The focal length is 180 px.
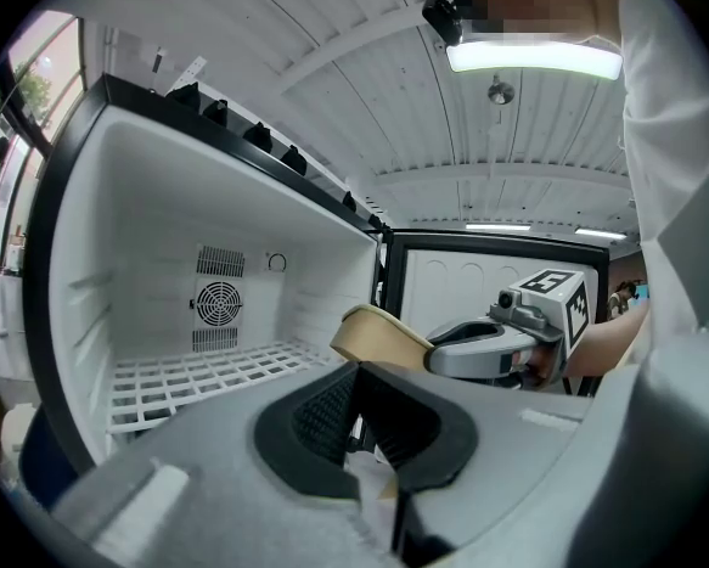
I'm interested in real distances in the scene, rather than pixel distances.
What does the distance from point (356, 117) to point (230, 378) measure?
2.34 meters

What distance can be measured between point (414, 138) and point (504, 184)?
1637 mm

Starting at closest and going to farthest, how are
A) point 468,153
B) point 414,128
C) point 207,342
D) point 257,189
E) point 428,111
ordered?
point 257,189
point 207,342
point 428,111
point 414,128
point 468,153

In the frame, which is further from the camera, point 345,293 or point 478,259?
point 345,293

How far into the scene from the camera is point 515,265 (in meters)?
0.24

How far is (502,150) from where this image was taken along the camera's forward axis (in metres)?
1.50

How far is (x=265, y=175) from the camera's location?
142 mm

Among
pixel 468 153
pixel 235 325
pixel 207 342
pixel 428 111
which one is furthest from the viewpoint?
pixel 468 153

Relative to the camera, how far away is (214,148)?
99 millimetres

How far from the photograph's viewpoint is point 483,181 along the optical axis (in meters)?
2.16

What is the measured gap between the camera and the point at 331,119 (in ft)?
5.18

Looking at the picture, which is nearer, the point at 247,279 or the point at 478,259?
the point at 478,259

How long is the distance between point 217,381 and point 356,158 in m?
2.75

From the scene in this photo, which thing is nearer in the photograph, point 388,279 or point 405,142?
point 388,279

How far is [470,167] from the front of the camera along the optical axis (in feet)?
6.35

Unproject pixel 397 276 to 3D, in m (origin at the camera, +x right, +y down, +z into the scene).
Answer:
(0.074, -0.012, 0.312)

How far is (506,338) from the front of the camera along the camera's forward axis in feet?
0.45

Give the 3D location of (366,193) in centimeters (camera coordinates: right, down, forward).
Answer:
(18.8, -141.6, 268.2)

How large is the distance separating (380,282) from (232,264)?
28.2cm

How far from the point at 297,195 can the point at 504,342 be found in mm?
247

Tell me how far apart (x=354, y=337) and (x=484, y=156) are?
2810 mm

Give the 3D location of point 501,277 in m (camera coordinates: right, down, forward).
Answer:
(0.239, -0.007, 0.250)

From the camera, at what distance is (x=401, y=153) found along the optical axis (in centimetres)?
206.2
